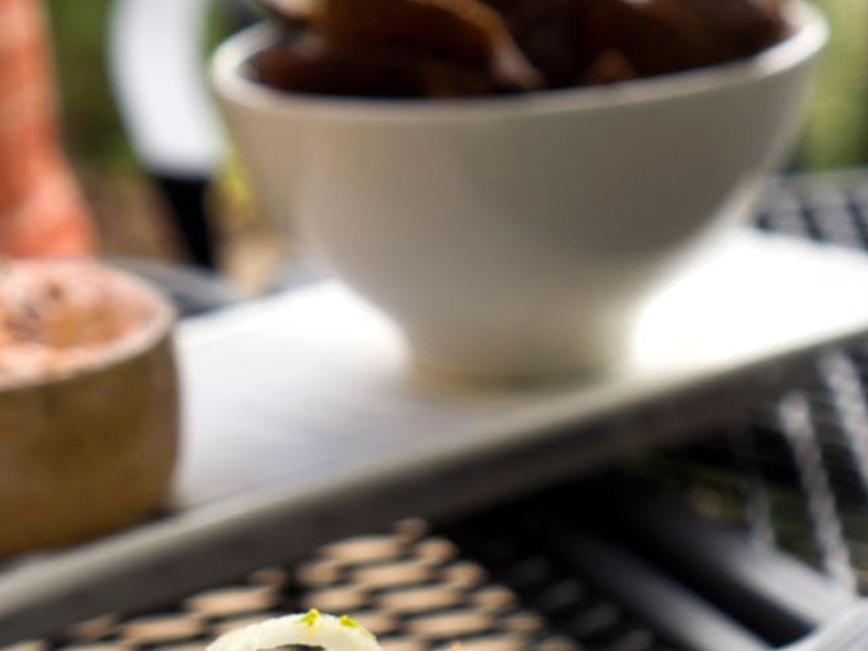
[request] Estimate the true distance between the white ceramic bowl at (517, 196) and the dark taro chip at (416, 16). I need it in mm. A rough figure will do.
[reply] Looks like 42 millimeters.
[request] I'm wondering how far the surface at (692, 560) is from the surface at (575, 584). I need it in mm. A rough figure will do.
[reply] Roughly 22 millimeters.
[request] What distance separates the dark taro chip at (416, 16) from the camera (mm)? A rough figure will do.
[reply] Roughly 629 millimeters from the viewpoint.
